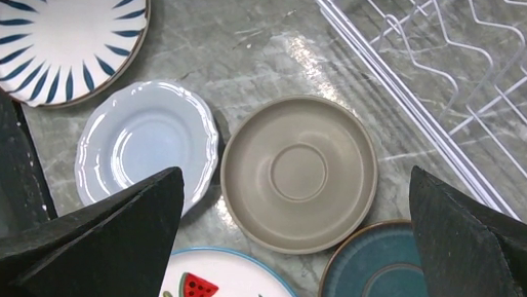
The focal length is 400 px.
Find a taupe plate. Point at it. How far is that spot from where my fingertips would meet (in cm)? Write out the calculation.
Where the fingertips would meet: at (294, 178), depth ≈ 14.9 cm
Taupe plate: at (298, 169), depth ≈ 37.5 cm
Forward = object depth - fingertip depth = 37.5 - 14.9 = 22.6 cm
Right of the fingertips ≈ -0.4 cm
Down from the fingertips ≈ 1.9 cm
Distance = √(forward² + right² + down²) = √(22.6² + (-0.4)² + 1.9²) = 22.7 cm
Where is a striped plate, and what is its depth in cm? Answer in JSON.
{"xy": [69, 23], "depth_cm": 46.0}
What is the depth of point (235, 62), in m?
0.421
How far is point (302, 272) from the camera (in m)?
0.355
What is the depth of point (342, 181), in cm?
36.4
